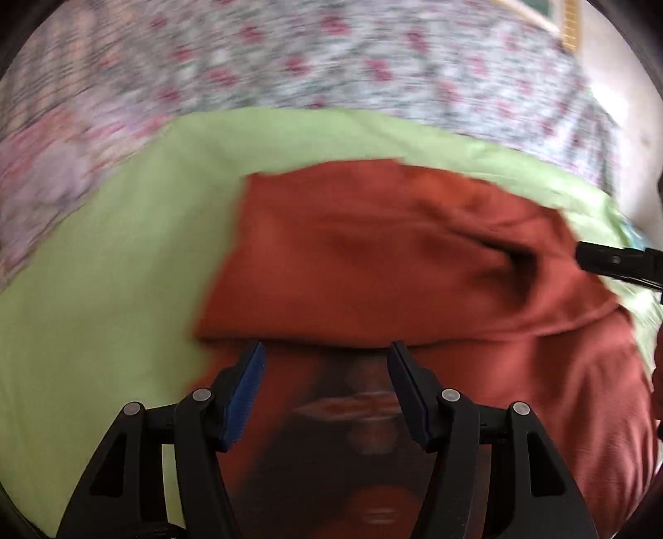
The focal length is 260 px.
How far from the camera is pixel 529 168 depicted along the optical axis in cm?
40.3

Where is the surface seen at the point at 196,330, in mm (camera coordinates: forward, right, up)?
(176, -101, -40)

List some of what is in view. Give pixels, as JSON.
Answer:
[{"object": "rust-red small garment", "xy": [373, 249]}, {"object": "light green cloth", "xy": [104, 270]}]

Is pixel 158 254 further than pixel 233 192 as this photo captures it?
No

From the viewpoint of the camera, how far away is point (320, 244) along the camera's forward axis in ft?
0.732

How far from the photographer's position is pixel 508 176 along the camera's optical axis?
37.6 cm

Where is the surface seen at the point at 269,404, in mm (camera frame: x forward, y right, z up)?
(138, -35, -75)

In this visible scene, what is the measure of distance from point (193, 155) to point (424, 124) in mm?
434

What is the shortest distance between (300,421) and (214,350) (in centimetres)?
8.2

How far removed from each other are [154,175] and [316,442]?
1.340ft

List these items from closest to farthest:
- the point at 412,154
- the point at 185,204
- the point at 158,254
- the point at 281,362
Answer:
the point at 281,362, the point at 158,254, the point at 185,204, the point at 412,154

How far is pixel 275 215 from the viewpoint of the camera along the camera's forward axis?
0.246 metres

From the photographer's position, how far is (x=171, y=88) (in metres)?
0.359

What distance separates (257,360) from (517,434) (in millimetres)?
101

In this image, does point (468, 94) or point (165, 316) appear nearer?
point (165, 316)

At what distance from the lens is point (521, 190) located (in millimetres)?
354

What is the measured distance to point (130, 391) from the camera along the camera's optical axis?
13.5 centimetres

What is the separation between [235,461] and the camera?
11.5 cm
